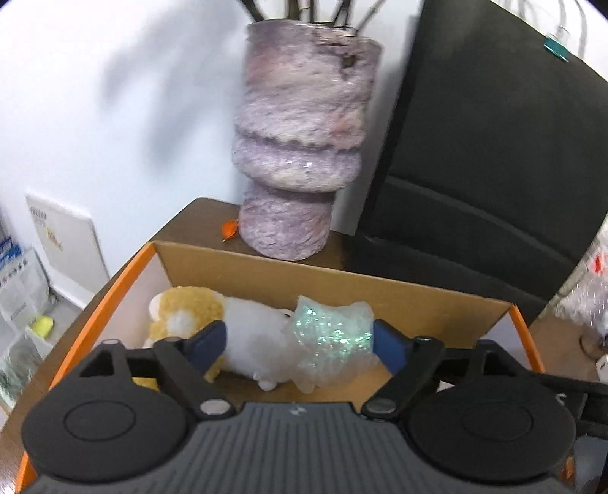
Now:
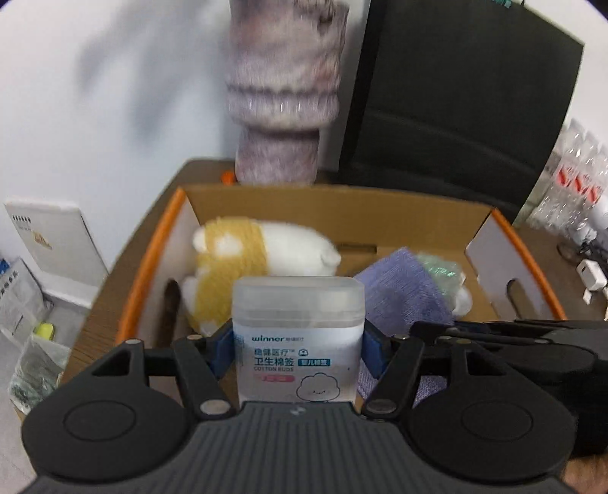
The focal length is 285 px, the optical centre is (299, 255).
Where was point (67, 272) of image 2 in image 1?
[74, 275]
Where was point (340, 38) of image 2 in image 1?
[367, 85]
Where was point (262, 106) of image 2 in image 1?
[266, 159]
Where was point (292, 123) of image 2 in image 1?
[299, 182]
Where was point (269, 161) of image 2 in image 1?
[272, 220]
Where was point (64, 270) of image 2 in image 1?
[71, 272]
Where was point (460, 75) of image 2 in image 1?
[502, 144]
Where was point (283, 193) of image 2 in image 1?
[269, 269]
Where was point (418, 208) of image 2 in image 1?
[428, 303]
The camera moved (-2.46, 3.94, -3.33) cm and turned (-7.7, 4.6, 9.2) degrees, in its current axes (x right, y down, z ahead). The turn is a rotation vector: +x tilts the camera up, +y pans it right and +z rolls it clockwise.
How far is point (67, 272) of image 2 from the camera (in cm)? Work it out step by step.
Same point in image 1: (74, 275)
Lens distortion: too large to triangulate
Depth ≈ 71.3 cm
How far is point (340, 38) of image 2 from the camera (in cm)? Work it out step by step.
Same point in image 1: (367, 85)
Lens distortion: too large to triangulate
Depth ≈ 22.1 cm
